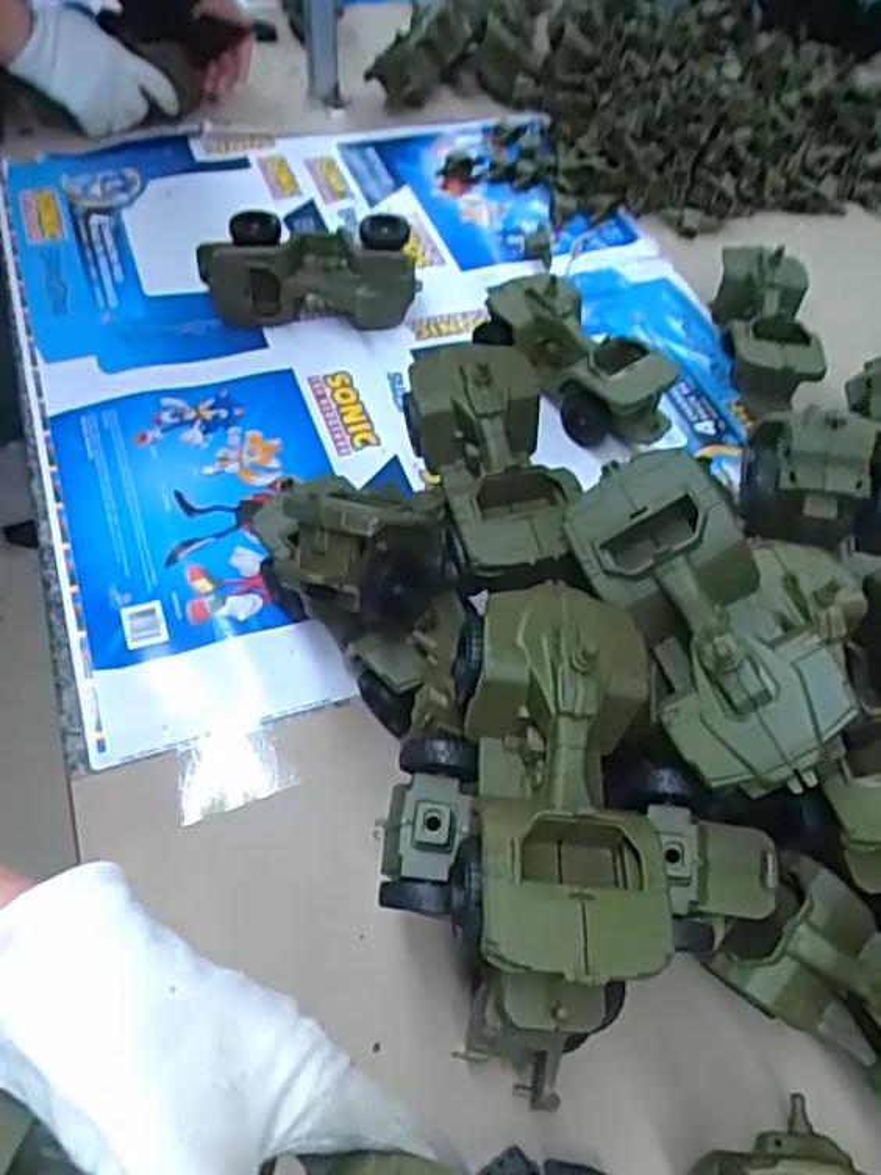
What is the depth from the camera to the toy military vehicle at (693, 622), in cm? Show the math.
Opposite edges: (599, 477), (813, 784)
True size parallel to the image plane ≈ 18.8 cm
Size in pixels = √((813 − 599)² + (784 − 477)²) = 374 px
Focal length ≈ 880 px
Distance = focal length × true size / size in pixels = 880 × 18.8 / 374 = 44.2 cm
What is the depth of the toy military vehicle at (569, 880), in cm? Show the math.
Opposite edges: (556, 586), (553, 1108)
True size parallel to the image plane ≈ 22.7 cm
Size in pixels = √((556 − 553)² + (1108 − 586)²) = 522 px
Distance = focal length × true size / size in pixels = 880 × 22.7 / 522 = 38.3 cm
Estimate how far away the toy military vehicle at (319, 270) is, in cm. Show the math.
Opposite edges: (197, 268), (415, 270)
True size parallel to the image plane ≈ 19.5 cm
Size in pixels = √((415 − 197)² + (270 − 268)²) = 218 px
Distance = focal length × true size / size in pixels = 880 × 19.5 / 218 = 78.7 cm
